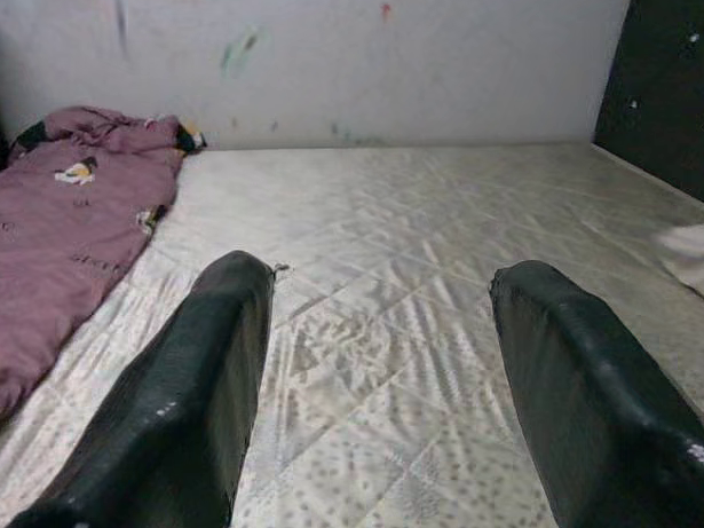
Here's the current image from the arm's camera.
Q: Is the point at (73, 417) less than 700 mm from the camera?
A: Yes
Q: At what distance from the camera does the point at (451, 403) appear? Tell me briefly.
A: It's about 584 mm away.
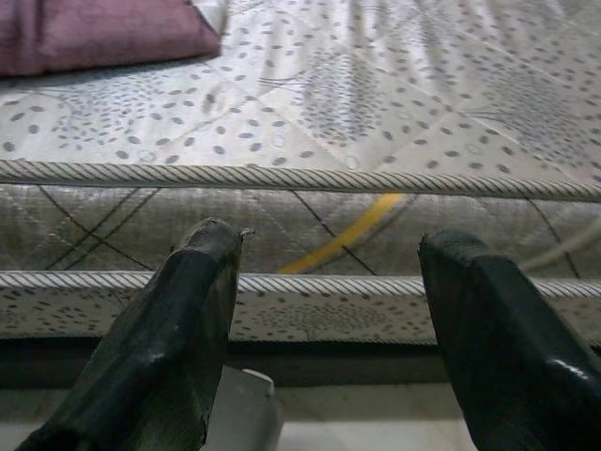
Q: Is the point at (116, 196) less than 90 mm from the camera?
A: No
Q: At what distance from the camera does the point at (527, 197) appear? Tell me briefly.
A: It's about 238 mm away.
